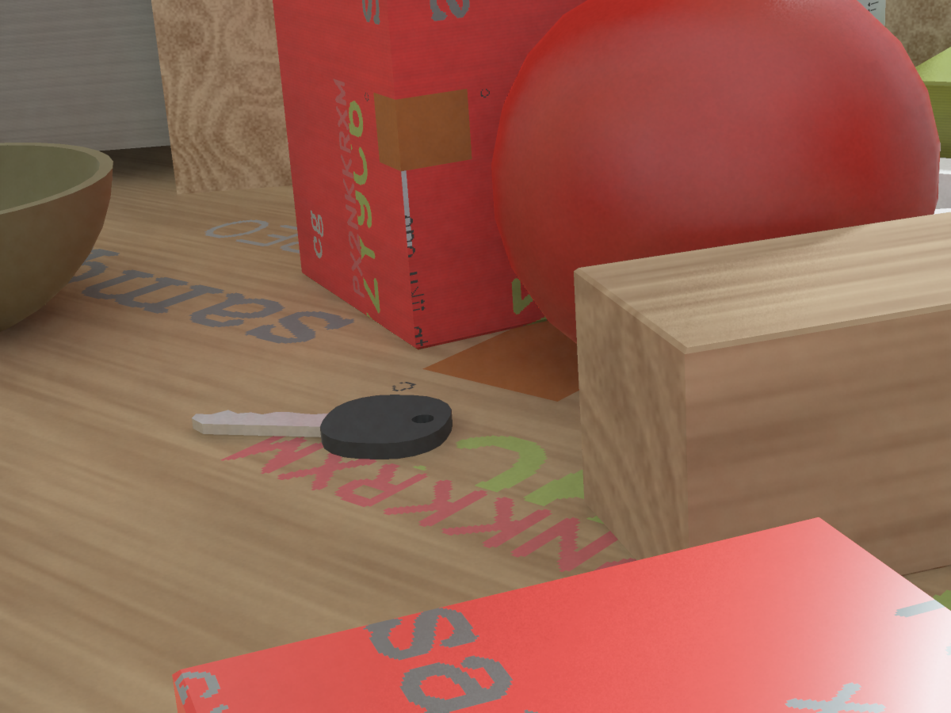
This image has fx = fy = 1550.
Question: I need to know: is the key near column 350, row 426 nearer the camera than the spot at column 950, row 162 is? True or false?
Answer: true

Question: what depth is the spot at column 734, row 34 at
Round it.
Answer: It's roughly 25 cm from the lens.

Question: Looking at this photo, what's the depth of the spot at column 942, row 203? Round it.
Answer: Roughly 35 cm from the viewpoint.

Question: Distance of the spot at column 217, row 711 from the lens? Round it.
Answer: Roughly 15 cm.

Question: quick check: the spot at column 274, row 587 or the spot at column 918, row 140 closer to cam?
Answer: The spot at column 274, row 587 is nearer the lens.

